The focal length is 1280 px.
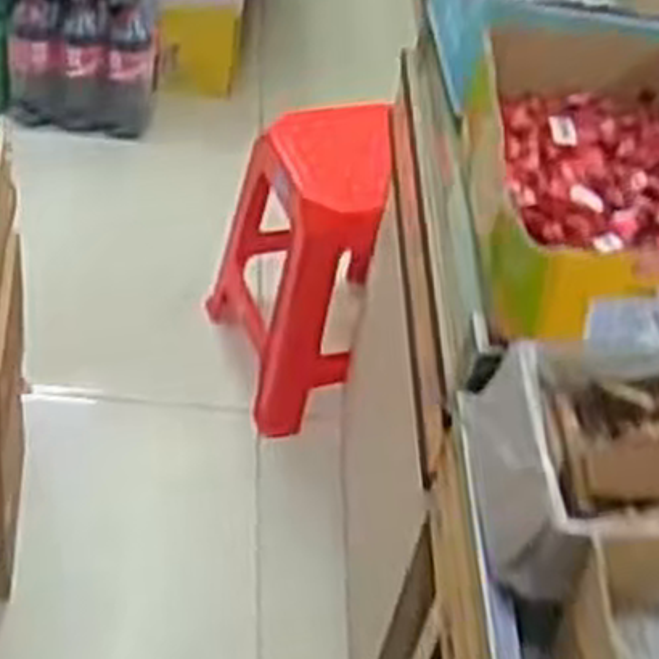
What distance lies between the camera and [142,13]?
2.631m

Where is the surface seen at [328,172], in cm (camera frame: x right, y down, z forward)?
(-0.3, -25.0, 204.4)

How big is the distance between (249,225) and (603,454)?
1249 millimetres

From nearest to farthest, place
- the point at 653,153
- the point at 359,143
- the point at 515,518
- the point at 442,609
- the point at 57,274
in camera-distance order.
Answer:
the point at 515,518, the point at 442,609, the point at 653,153, the point at 359,143, the point at 57,274

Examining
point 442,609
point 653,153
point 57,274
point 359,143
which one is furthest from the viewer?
point 57,274

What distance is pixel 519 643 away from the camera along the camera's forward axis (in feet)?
3.470

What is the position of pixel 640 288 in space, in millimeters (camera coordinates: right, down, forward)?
(272, -36, 1157)

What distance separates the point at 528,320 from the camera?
115.1 cm

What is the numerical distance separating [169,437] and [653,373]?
1172 millimetres

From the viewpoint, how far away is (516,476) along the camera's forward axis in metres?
1.093

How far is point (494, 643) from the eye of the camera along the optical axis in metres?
1.059

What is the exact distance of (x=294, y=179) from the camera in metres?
2.057

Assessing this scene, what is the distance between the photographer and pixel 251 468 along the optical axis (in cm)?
228.6

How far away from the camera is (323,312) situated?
2.142 m

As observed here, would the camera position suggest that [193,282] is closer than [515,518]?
No

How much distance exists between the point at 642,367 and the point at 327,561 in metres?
1.187

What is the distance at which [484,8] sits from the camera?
1442 mm

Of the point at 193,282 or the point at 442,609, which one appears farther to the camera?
the point at 193,282

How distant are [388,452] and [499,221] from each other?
2.861 feet

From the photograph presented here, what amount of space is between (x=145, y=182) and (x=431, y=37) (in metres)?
1.218

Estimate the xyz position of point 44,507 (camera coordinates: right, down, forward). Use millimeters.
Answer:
(-463, 289, 2040)

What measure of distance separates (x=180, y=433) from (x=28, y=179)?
762mm
